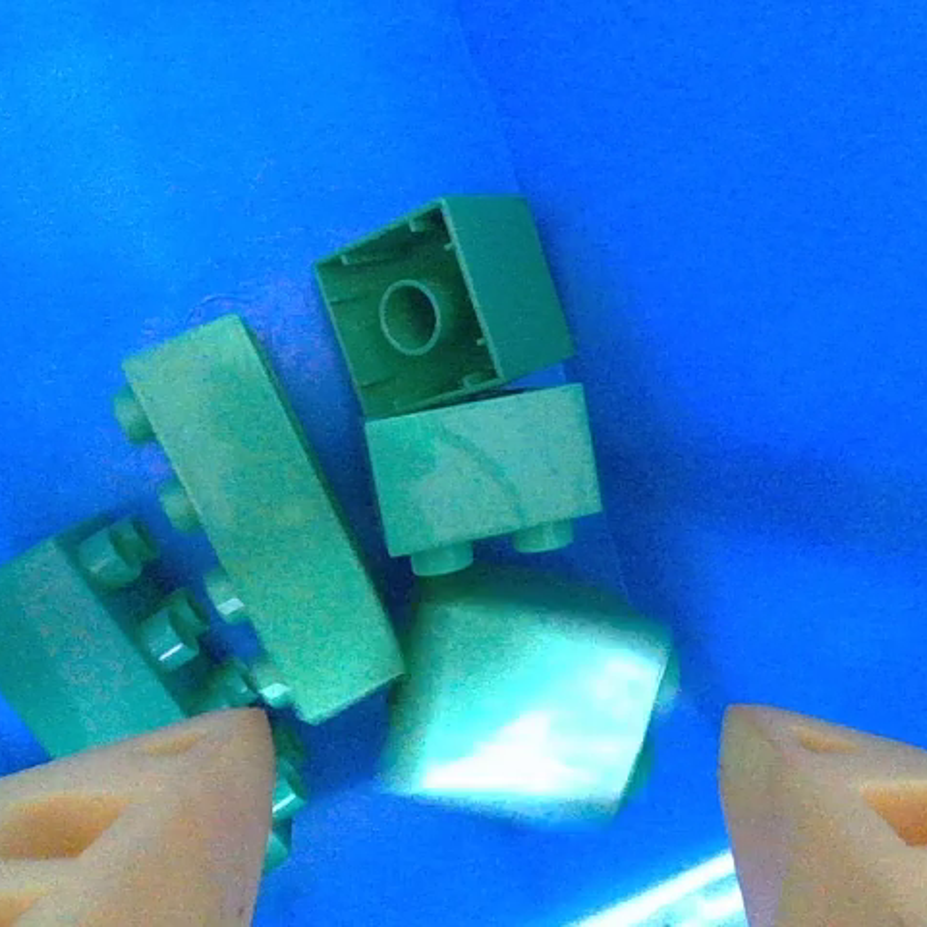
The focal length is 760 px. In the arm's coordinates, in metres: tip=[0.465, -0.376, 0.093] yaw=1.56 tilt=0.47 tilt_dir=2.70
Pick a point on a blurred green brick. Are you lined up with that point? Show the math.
Blurred green brick: pixel (522, 705)
Going straight down, the gripper lands at: (457, 684)
Error right in the picture ~ 0.010 m
Error up in the picture ~ -0.004 m
Picture right, in the arm's axes = (cos(yaw), sin(yaw)) = (cos(1.56), sin(1.56)) = (0.011, 1.000)
Picture up, in the arm's axes = (-sin(yaw), cos(yaw)) = (-1.000, 0.011)
Move = error right * picture right + error up * picture up = 0.010 * (0.011, 1.000) + (-0.004) * (-1.000, 0.011) = (0.004, 0.010) m
Goal = tip + move = (0.465, -0.376) + (0.004, 0.010) = (0.469, -0.366) m
Length of the move = sqrt(0.004**2 + 0.010**2) = 0.011 m
Lined up (within 0.02 m)? 0.011 < 0.02, so yes
